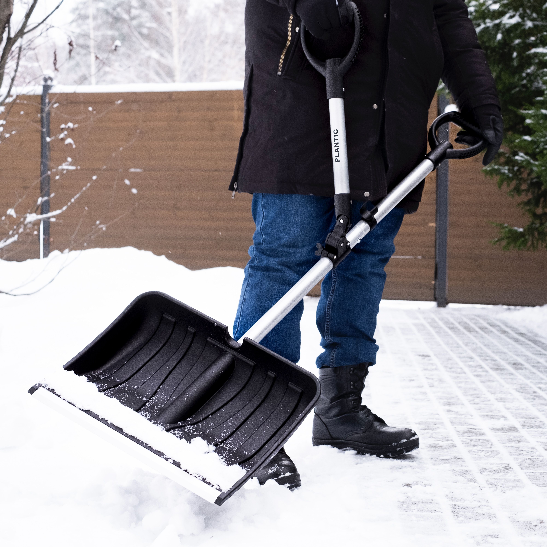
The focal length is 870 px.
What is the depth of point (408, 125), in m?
2.292
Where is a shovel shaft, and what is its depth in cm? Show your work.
Location: (327, 263)
Endpoints: (239, 342), (431, 162)
Apparent size = √((431 − 239)² + (342 − 162)²) = 263 px
Real size ≈ 63.4 cm
Distance from the camera = focal length × real size ÷ apparent size = 870 × 63.4 ÷ 263 = 209.7 cm
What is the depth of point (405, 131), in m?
2.285
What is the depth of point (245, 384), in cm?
201.5
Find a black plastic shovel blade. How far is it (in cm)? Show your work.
Location: (196, 382)
Endpoints: (93, 340), (297, 425)
Apparent size = √((297 − 93)² + (425 − 340)²) = 221 px
Real size ≈ 51.2 cm
Distance from the camera = focal length × real size ÷ apparent size = 870 × 51.2 ÷ 221 = 201.6 cm
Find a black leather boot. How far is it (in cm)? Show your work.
Location: (354, 417)
Endpoints: (319, 381), (396, 455)
Apparent size = √((396 − 319)² + (455 − 381)²) = 107 px
Real size ≈ 29.2 cm
Distance from the camera = focal length × real size ÷ apparent size = 870 × 29.2 ÷ 107 = 237.4 cm
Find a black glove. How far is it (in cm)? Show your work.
Location: (487, 127)
Endpoints: (483, 104), (486, 164)
Apparent size = √((486 − 483)² + (164 − 104)²) = 60 px
Real size ≈ 16.5 cm
Distance from the camera = focal length × real size ÷ apparent size = 870 × 16.5 ÷ 60 = 239.2 cm
